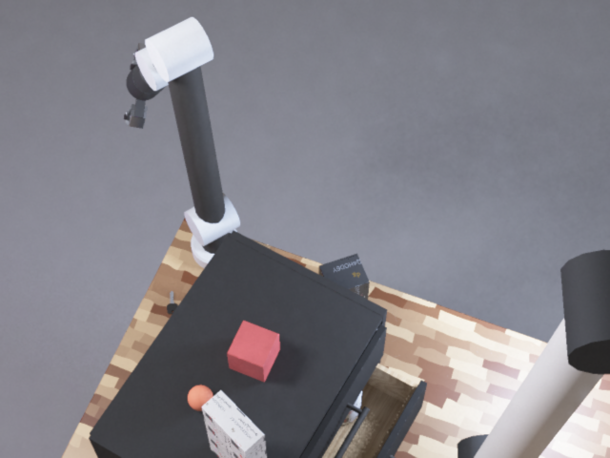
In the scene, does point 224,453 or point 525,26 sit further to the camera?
point 525,26

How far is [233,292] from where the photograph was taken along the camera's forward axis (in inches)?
77.28

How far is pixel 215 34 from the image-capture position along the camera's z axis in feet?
11.56

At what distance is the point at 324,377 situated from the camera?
1891 millimetres

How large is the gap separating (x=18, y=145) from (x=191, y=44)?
5.499 ft

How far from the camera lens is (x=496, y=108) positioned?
339.6cm

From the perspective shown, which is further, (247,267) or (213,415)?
(247,267)

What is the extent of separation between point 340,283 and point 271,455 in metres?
0.42

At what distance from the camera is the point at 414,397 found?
79.89 inches

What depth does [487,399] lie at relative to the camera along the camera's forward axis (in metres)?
2.16

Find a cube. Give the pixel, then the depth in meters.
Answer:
(254, 351), 1.847 meters

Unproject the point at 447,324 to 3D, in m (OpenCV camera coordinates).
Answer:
(0.262, 0.176, 2.234)

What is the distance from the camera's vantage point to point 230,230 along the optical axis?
7.233 feet

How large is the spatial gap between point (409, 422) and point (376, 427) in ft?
0.25

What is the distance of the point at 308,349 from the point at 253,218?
1340 mm

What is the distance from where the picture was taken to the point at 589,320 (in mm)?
1357

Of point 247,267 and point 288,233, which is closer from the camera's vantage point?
point 247,267

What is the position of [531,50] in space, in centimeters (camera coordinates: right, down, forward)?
(65.0, -51.3, 349.4)

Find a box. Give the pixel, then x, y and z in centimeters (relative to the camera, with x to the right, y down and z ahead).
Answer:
[232, 430], at (-10.0, 27.5, 166.2)
